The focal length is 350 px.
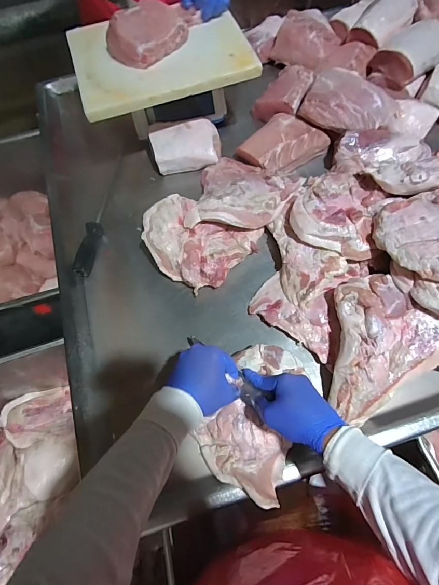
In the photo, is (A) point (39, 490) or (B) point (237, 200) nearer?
(B) point (237, 200)

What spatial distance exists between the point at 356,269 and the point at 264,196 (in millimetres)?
224

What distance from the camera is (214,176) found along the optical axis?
2.591 feet

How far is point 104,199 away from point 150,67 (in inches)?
11.86

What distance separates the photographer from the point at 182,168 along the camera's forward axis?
822 millimetres

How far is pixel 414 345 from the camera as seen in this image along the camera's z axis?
55.9cm

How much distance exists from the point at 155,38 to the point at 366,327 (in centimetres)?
70.6

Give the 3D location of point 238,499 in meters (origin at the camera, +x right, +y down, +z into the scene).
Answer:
(0.028, 0.309, 0.520)

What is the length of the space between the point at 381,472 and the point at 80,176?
2.825 feet

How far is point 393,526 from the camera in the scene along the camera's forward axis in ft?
1.14

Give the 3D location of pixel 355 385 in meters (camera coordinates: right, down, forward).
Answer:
(0.213, 0.146, 0.543)

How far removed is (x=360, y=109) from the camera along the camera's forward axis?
0.76 meters

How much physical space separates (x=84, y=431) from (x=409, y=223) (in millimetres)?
642

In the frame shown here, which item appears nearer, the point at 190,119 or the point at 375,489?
the point at 375,489

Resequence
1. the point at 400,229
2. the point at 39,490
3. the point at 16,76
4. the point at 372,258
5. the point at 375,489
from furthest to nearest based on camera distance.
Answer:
the point at 16,76 > the point at 39,490 > the point at 372,258 > the point at 400,229 > the point at 375,489

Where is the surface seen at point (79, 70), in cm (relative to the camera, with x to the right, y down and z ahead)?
(-29.9, -47.2, 74.8)

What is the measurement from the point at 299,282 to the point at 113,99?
528 mm

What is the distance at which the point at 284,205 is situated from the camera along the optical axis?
2.259ft

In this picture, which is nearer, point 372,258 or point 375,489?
point 375,489

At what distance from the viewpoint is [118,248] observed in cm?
74.9

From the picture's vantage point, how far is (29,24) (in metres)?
1.52

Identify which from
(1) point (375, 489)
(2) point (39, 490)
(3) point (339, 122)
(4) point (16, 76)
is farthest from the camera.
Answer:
(4) point (16, 76)

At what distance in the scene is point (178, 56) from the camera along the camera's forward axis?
0.76 m
